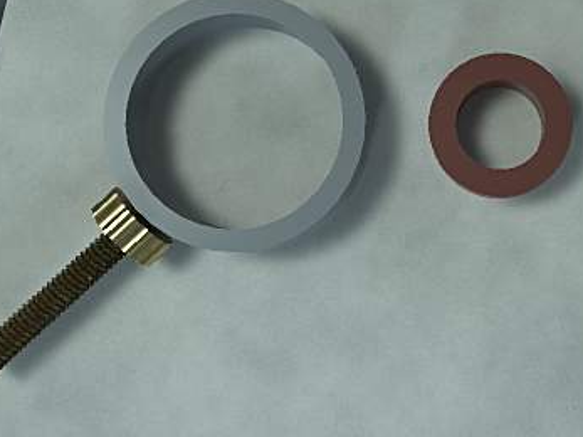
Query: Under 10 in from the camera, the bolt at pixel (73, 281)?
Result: nope
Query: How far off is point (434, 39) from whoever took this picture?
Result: 15.4 in
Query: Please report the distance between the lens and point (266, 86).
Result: 15.8 in
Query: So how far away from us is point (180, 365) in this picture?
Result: 15.9 in
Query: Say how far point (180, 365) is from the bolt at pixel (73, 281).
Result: 1.9 in
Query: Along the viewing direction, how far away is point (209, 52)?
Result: 16.0 in
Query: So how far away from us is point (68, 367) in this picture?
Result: 16.2 in
